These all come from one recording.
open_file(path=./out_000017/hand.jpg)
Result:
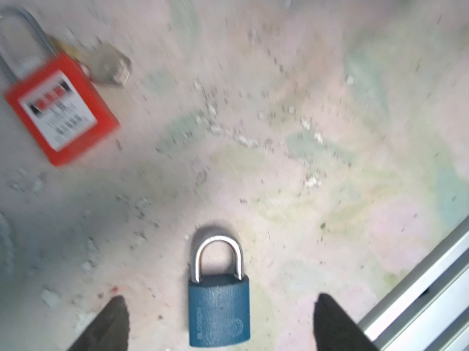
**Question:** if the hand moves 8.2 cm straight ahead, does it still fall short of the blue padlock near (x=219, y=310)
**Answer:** no

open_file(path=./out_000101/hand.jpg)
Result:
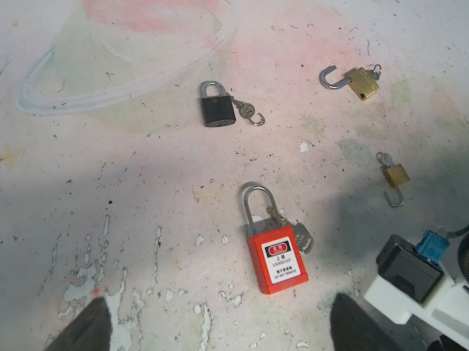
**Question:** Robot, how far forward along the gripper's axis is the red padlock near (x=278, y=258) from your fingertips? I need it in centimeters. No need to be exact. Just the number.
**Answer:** 11

